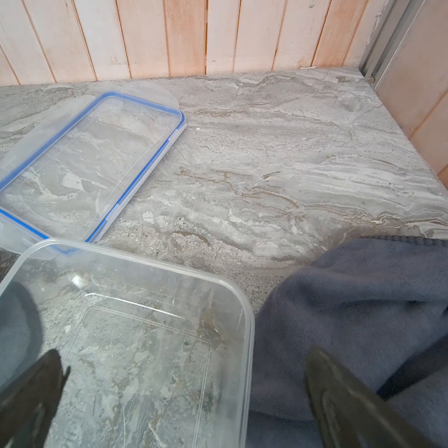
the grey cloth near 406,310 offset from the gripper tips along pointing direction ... 51 millimetres
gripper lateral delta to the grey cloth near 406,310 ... right 131 millimetres
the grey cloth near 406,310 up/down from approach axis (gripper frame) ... down 24 millimetres
